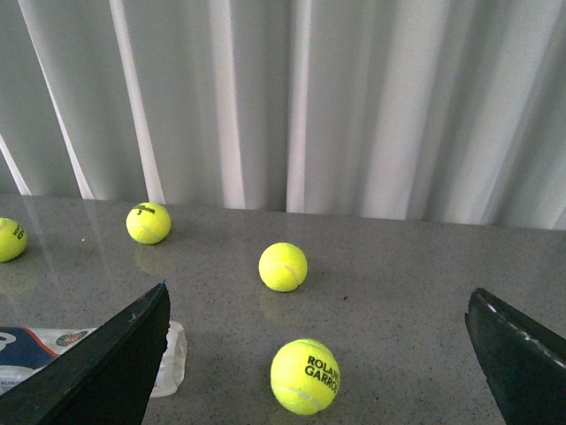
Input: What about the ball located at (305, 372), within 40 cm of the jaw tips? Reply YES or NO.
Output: YES
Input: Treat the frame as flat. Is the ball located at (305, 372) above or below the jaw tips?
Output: below
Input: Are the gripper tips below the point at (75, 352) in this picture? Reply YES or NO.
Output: NO
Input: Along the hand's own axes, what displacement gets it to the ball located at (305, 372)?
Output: 1.1 cm to the right; 20.6 cm down; 12.5 cm forward
